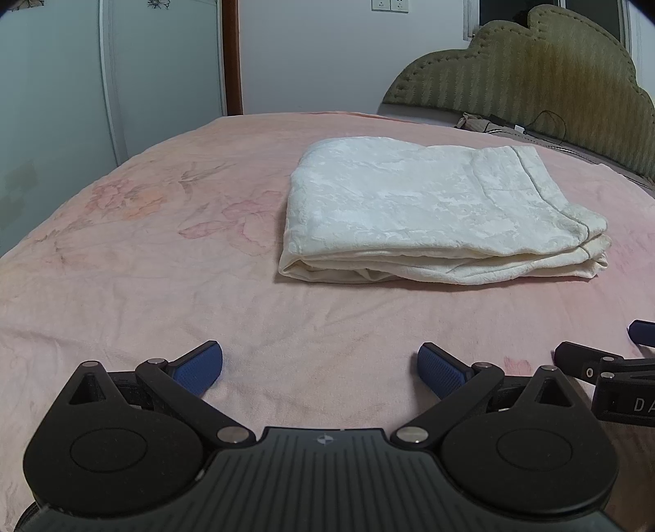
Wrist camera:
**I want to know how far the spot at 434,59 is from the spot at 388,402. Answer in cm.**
about 150 centimeters

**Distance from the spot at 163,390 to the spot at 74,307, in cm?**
about 15 centimeters

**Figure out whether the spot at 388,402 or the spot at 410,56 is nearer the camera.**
the spot at 388,402

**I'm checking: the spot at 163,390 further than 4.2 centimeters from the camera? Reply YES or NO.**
YES

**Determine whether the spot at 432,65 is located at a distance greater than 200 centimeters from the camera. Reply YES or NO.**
NO

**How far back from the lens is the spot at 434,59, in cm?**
about 110 centimeters

